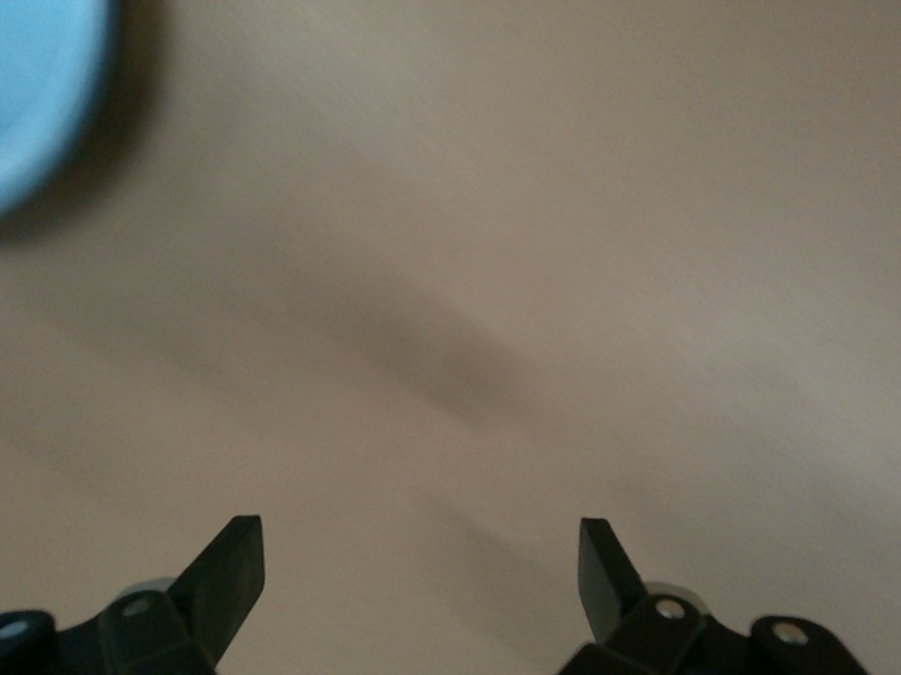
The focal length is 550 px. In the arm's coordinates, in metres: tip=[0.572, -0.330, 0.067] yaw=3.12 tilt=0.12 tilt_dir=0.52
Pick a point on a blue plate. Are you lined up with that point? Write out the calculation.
Blue plate: pixel (58, 42)
Spot straight below the gripper: (448, 461)
Offset right in the picture ≈ -0.151 m
Offset up in the picture ≈ 0.175 m
Picture right, in the arm's axes = (cos(yaw), sin(yaw)) = (cos(3.12), sin(3.12)) = (-1.000, 0.022)
Picture up, in the arm's axes = (-sin(yaw), cos(yaw)) = (-0.022, -1.000)
Move = offset right * picture right + offset up * picture up = -0.151 * (-1.000, 0.022) + 0.175 * (-0.022, -1.000) = (0.147, -0.178) m
Goal = tip + move = (0.572, -0.330) + (0.147, -0.178) = (0.719, -0.508) m
Distance to move = sqrt(0.147^2 + (-0.178)^2) = 0.231 m
Lined up (within 0.02 m)? 0.231 >= 0.02, so no
